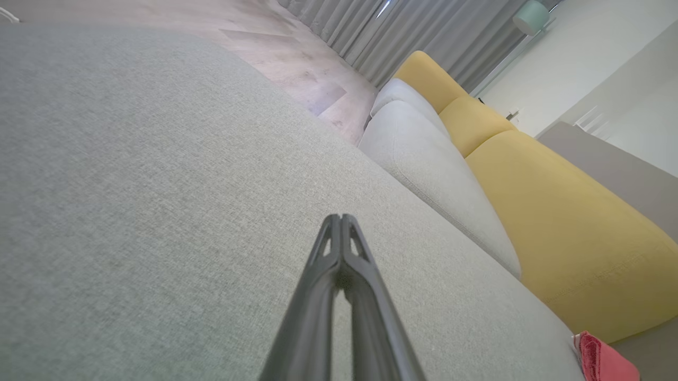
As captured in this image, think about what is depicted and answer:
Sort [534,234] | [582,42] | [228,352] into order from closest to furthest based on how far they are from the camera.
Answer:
[228,352]
[534,234]
[582,42]

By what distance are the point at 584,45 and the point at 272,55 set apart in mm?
2263

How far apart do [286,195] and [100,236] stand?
0.423 ft

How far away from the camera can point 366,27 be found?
3.09m

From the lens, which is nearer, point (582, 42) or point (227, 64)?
point (227, 64)

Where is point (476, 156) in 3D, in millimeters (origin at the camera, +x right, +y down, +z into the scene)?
(810, -267, 1513)

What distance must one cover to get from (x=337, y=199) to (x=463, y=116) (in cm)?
208.6

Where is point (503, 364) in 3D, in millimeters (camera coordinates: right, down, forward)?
(174, 173, 265)

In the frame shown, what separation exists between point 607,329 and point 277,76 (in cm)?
173.5

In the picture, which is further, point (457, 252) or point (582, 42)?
point (582, 42)

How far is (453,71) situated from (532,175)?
2643mm

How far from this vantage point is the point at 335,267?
0.245 ft

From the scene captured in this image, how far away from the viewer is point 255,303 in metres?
0.16

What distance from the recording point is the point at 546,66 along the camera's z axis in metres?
2.08

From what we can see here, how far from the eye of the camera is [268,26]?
2.08m

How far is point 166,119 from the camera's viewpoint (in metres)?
0.21

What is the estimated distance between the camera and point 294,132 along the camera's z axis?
0.32 metres

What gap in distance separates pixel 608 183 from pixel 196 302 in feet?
5.08

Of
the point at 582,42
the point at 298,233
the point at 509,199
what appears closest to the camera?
the point at 298,233

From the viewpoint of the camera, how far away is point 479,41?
9.617 ft

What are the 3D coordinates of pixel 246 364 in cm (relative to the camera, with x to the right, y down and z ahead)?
(-5.0, 8.8, 13.6)

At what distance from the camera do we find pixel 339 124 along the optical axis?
1.58 m

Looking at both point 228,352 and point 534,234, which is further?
point 534,234
